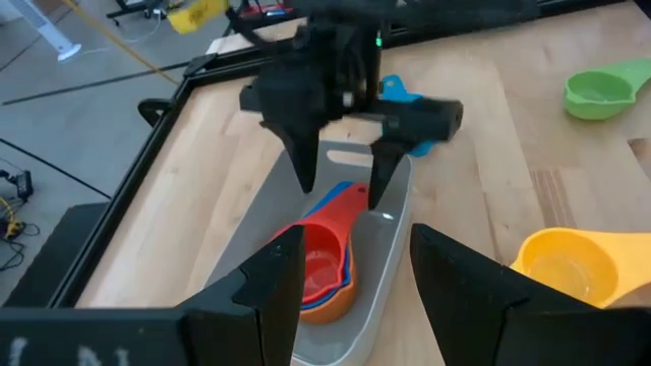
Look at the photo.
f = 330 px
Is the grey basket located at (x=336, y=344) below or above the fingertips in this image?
below
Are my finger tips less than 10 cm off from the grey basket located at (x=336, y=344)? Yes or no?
no
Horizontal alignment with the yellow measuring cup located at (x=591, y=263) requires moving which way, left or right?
right
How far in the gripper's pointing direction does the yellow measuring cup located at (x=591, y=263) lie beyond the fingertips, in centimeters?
12.3 cm
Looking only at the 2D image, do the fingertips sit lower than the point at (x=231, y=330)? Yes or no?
no
